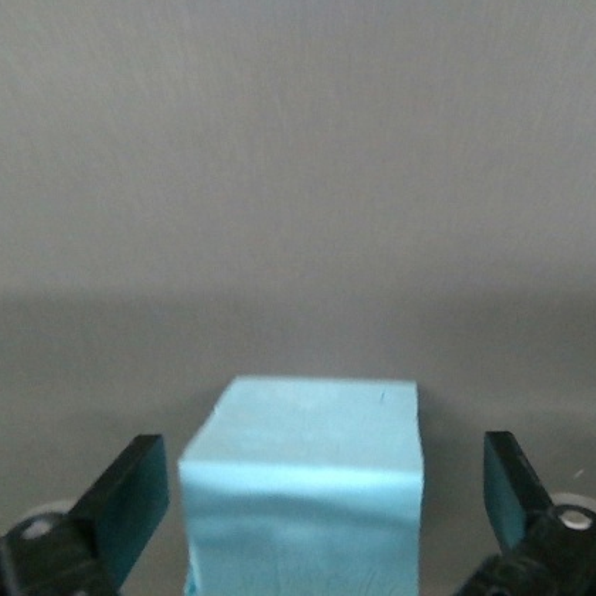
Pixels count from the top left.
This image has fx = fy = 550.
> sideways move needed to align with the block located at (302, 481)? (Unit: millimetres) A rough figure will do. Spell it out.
left four millimetres
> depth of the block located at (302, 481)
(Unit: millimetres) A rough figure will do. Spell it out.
one hundred thirty-five millimetres
